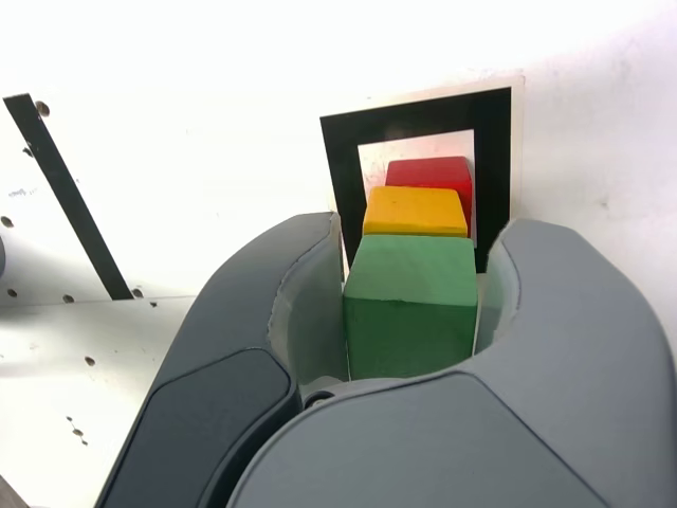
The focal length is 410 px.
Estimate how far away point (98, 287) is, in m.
0.313
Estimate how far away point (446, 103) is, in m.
0.209
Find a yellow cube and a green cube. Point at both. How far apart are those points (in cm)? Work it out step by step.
Yellow cube: at (415, 212), depth ~ 16.4 cm
Green cube: at (410, 302), depth ~ 11.8 cm
Difference across the image ~ 3.2 cm
Depth difference = 16.4 - 11.8 = 4.6 cm
Total distance = sqrt(difference across the image**2 + depth difference**2) = sqrt(3.2**2 + 4.6**2) = 5.6 cm
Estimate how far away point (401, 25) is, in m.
0.195
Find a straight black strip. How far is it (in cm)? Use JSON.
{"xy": [63, 191], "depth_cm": 27.4}
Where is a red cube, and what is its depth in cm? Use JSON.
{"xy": [428, 171], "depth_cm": 20.5}
